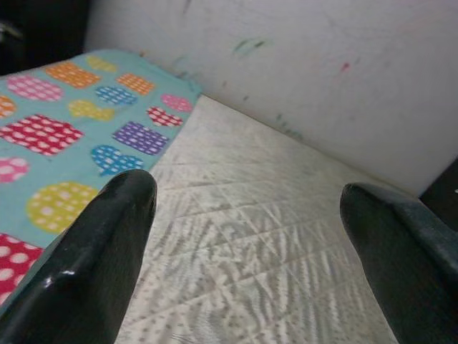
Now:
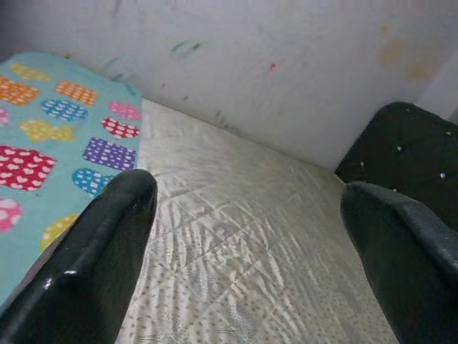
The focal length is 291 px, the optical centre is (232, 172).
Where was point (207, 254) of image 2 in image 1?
[200, 250]
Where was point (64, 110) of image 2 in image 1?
[116, 95]
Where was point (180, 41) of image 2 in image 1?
[244, 39]
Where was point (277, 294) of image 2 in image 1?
[272, 316]
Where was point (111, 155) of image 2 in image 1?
[142, 138]
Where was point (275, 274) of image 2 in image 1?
[280, 293]
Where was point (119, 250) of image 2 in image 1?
on the gripper
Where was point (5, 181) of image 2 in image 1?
[28, 144]
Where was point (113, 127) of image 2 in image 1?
[157, 115]
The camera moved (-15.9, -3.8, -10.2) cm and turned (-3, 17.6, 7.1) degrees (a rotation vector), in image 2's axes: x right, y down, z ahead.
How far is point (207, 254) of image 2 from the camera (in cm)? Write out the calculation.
Match in image 1: (200, 250)
Lens distortion: small
Without the rotation = (200, 250) rotated by (3, -17.6, -7.1) degrees = (115, 249)
Disparity in x = 115 - 207 = -92 px
Pixels from centre = 115 - 232 = -117 px
Depth = (focal length * move right - pixels from centre * move ahead) / disparity = (291 * (-15.9) - (-117) * (-10.2)) / (-92) = (-4626.9 - 1193.4) / (-92) = -5820.3 / (-92) = 63.3 cm
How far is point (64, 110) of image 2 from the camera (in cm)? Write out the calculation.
Match in image 1: (116, 95)
Lens distortion: small
Without the rotation = (116, 95) rotated by (3, -17.6, -7.1) degrees = (-22, 85)
Disparity in x = -22 - 64 = -86 px
Pixels from centre = -22 - 232 = -254 px
Depth = (focal length * move right - pixels from centre * move ahead) / disparity = (291 * (-15.9) - (-254) * (-10.2)) / (-86) = (-4626.9 - 2590.8) / (-86) = -7217.7 / (-86) = 83.9 cm
